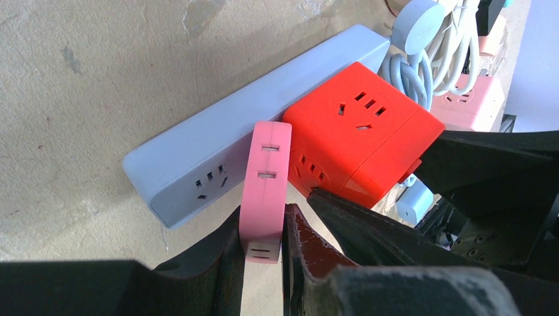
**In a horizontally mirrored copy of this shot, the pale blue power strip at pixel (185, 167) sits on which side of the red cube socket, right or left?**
right

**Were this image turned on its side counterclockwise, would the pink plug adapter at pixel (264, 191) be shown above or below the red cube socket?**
below

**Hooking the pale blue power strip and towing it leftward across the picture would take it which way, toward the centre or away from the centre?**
away from the centre

